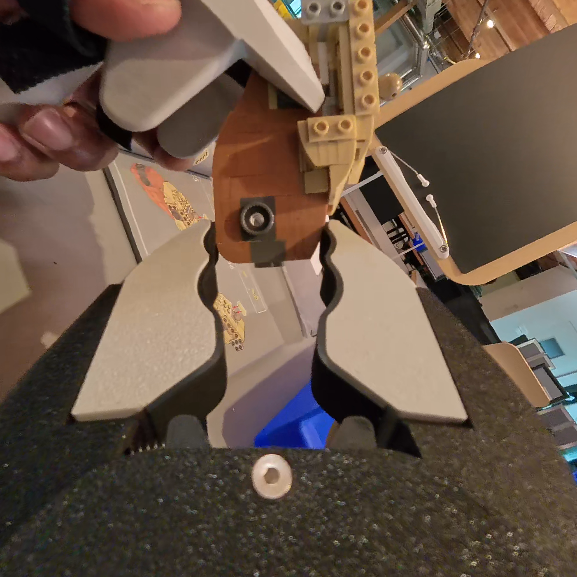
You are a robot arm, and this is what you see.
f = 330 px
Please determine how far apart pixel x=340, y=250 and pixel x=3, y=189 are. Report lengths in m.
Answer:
0.174 metres.
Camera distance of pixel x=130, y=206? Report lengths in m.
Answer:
0.221 metres.
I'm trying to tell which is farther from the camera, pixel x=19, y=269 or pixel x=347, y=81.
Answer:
Pixel x=19, y=269.
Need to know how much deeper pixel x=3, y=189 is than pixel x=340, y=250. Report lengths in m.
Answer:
0.048 metres.
